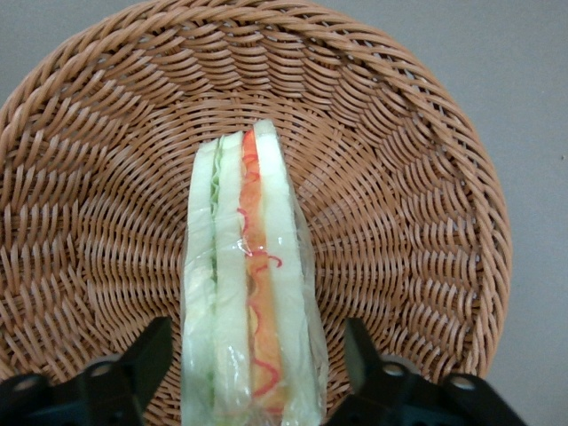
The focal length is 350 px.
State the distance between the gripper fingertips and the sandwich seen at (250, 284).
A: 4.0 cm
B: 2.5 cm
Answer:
A
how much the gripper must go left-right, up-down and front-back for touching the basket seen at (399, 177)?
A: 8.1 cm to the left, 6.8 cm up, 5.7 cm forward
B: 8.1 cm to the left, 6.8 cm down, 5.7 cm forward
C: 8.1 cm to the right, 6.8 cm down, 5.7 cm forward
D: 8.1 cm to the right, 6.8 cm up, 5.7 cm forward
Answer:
D
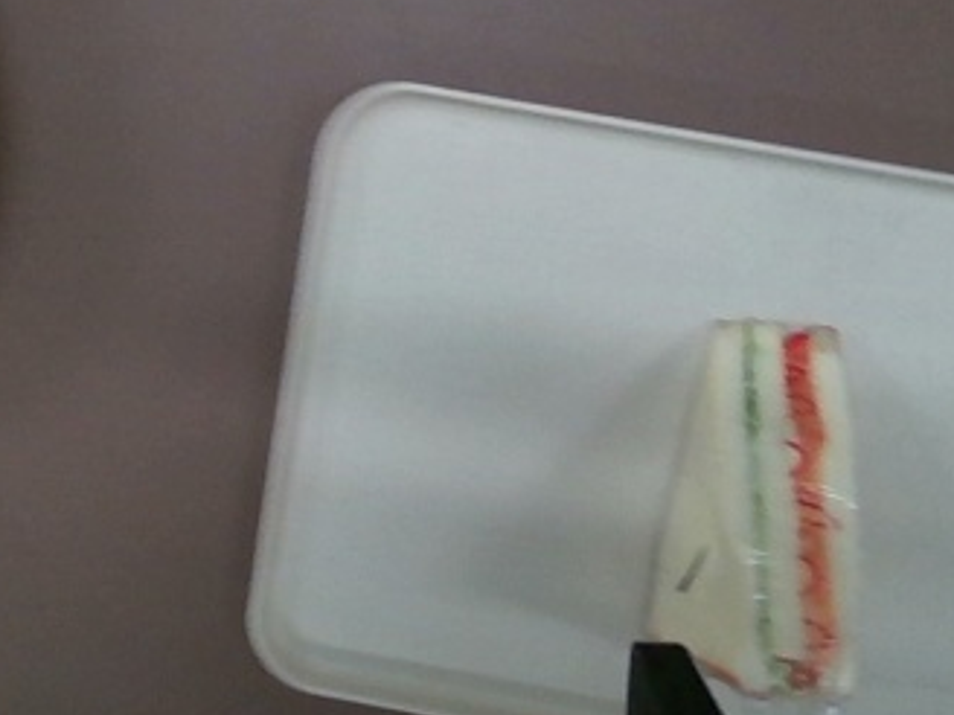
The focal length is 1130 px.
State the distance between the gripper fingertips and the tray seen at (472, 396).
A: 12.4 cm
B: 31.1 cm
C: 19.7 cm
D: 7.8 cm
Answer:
B
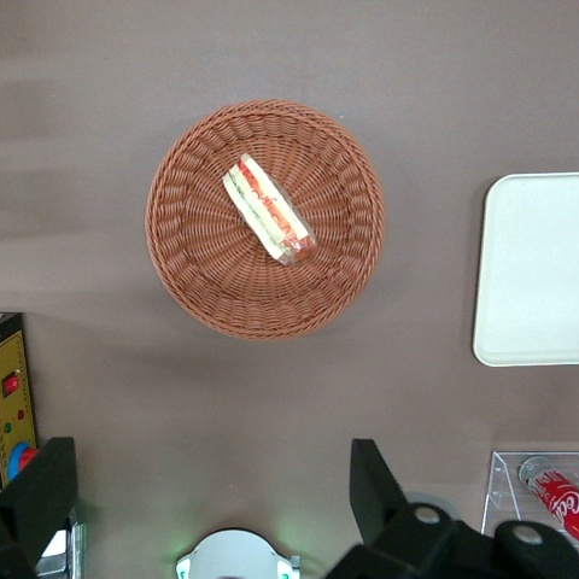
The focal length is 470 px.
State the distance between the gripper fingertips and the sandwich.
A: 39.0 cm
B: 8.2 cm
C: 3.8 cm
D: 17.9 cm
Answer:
A
